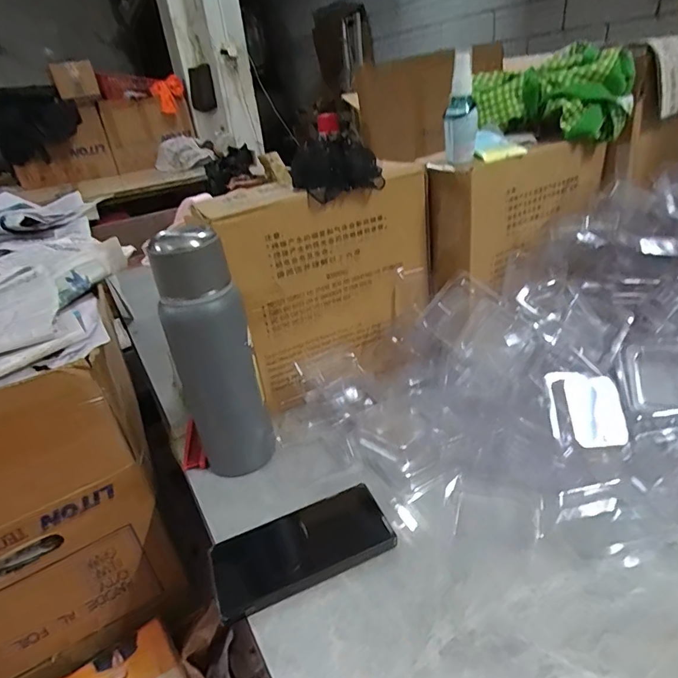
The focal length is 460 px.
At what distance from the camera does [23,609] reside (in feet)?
1.907

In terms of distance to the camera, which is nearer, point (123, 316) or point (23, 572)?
point (23, 572)

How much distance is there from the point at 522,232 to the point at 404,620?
50.2 centimetres

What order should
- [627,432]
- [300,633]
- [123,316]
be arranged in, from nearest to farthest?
1. [300,633]
2. [627,432]
3. [123,316]

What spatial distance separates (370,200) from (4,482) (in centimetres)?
51.2

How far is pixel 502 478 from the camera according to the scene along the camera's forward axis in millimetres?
480

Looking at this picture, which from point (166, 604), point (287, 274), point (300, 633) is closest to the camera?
point (300, 633)

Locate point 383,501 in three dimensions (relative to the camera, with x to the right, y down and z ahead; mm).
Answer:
(45, 165, 468)

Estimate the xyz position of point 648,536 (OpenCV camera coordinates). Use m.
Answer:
(0.273, 0.174, 0.407)

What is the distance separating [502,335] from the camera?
58.8 centimetres

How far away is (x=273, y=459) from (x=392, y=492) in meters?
0.152

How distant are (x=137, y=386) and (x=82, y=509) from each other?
83.8cm

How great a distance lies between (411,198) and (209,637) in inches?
25.42

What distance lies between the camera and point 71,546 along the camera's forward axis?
58.5cm

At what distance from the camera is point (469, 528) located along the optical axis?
43.8 centimetres

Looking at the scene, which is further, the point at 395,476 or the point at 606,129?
the point at 606,129

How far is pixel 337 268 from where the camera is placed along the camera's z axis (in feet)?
1.911

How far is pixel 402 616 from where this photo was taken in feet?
1.224

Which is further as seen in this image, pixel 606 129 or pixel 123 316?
pixel 123 316

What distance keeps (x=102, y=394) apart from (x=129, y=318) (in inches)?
19.40

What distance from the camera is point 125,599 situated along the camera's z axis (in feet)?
2.174

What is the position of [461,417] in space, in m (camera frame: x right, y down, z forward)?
(0.144, 0.093, 0.543)

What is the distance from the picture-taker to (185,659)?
61.0cm
